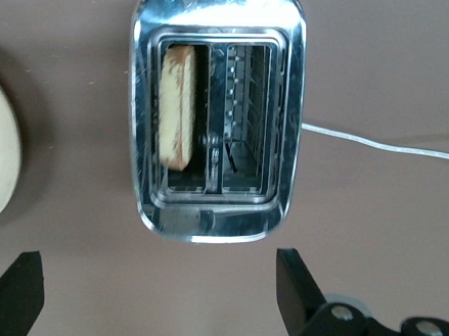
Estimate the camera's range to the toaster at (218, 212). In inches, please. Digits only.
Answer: 14.8
